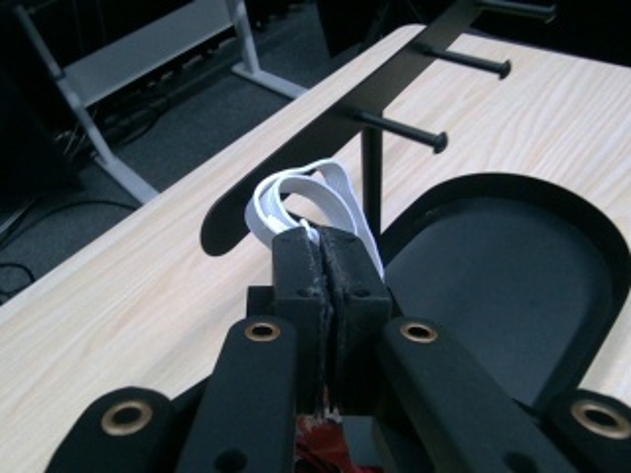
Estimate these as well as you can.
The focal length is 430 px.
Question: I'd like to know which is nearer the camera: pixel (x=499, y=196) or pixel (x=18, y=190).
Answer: pixel (x=499, y=196)

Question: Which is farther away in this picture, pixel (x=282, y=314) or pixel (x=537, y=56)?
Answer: Pixel (x=537, y=56) is the more distant one.

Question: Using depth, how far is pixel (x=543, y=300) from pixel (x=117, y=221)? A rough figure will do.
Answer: That's roughly 56 inches.

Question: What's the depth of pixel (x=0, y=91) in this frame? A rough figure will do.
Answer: Roughly 43 inches.

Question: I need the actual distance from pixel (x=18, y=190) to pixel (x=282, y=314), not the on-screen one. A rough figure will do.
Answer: The distance is about 63 inches.

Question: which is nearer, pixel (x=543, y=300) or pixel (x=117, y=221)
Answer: It's pixel (x=543, y=300).

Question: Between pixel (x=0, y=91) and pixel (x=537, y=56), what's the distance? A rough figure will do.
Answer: About 50 inches apart.

